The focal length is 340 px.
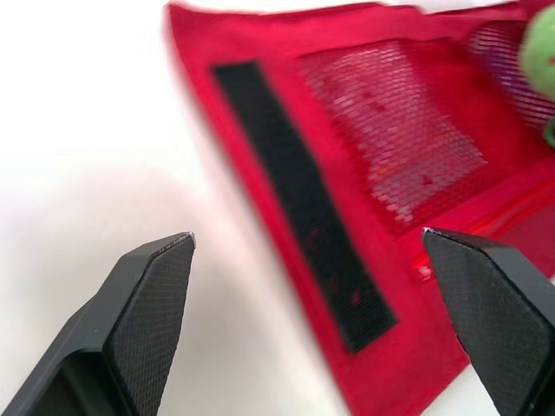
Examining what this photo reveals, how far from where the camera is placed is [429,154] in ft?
0.577

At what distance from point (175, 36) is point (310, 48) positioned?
67mm

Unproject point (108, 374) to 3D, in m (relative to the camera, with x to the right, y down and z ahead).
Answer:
(-0.029, 0.028, 0.057)

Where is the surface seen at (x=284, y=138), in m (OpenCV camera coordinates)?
(0.002, -0.032, 0.147)

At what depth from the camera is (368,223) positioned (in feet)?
0.485

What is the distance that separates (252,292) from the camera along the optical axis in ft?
0.397

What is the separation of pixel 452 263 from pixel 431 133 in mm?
116

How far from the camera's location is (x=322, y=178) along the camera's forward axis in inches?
5.78

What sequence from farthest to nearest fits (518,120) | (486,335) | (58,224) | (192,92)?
(518,120)
(192,92)
(58,224)
(486,335)

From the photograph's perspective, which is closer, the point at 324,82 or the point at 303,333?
the point at 303,333

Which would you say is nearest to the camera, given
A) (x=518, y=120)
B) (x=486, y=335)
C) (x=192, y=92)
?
(x=486, y=335)

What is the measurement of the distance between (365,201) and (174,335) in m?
0.100

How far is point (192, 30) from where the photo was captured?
0.151 meters

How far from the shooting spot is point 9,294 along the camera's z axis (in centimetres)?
9.3

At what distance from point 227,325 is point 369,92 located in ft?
0.445

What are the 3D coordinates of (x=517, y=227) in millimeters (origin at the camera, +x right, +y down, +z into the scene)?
(125, 8, 177)

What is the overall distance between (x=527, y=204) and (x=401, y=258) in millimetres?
96

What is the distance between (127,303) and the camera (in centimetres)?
6.3

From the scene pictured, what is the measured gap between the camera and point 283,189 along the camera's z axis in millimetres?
138

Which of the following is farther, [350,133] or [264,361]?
[350,133]

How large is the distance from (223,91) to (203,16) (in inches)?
1.67

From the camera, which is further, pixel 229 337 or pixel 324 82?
pixel 324 82

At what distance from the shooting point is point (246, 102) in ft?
0.480
